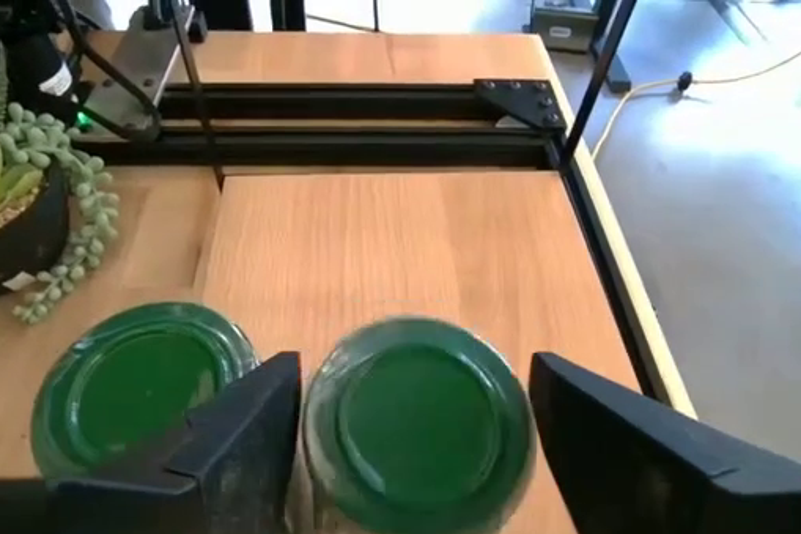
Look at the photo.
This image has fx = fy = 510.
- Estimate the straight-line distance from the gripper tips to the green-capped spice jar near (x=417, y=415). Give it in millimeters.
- 15 millimeters.
